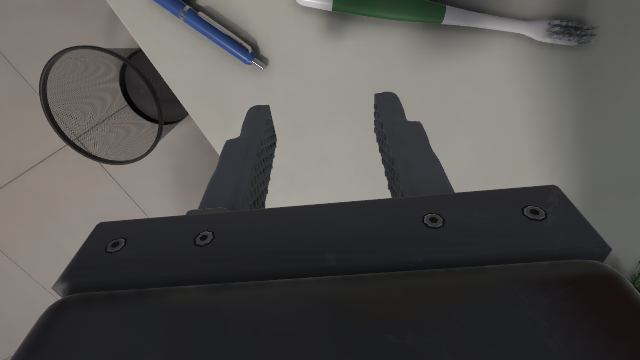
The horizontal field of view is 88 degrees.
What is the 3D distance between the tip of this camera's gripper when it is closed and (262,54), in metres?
0.097

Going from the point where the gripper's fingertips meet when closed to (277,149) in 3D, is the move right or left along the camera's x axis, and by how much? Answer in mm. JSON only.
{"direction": "left", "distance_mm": 35}

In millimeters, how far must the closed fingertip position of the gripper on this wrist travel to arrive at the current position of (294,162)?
105

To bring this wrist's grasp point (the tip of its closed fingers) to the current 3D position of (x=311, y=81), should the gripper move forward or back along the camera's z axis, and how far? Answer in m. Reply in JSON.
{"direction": "forward", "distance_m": 0.075}

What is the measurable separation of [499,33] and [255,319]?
0.785ft

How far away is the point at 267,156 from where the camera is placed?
143mm

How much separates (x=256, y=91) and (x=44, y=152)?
3.939ft

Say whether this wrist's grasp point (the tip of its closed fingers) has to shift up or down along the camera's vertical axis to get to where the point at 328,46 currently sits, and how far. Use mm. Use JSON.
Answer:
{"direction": "up", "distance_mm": 60}

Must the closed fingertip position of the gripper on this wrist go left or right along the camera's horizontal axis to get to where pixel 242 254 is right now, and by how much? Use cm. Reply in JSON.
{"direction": "left", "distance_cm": 1.8}

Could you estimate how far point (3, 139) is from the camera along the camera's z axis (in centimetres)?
107.0

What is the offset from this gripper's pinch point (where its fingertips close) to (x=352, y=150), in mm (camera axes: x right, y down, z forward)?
(23, 8, 96)

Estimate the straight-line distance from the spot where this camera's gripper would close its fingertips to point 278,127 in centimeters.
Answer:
9.6

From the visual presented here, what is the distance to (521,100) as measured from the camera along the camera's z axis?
0.778ft

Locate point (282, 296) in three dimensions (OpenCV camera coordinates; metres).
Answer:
(-0.007, 0.021, 0.060)

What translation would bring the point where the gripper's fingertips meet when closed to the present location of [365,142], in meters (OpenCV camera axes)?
(0.033, 0.002, 0.093)

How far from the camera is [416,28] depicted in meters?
0.219

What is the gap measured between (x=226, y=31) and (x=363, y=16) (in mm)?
89

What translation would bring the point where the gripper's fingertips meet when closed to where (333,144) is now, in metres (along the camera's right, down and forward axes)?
(0.009, 0.003, 0.094)

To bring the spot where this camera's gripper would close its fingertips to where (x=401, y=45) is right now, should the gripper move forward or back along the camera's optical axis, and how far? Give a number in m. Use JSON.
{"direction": "forward", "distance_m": 0.063}

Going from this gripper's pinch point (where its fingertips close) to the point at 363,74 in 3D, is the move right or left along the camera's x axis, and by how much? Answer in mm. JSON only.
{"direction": "right", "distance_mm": 29}
